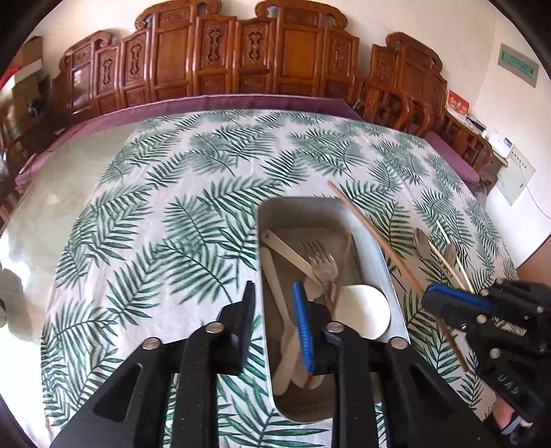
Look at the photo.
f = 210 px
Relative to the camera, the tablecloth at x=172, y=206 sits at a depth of 271 millimeters.
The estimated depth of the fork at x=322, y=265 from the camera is 208 millimeters.
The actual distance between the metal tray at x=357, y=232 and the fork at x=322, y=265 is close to 66 millimeters.
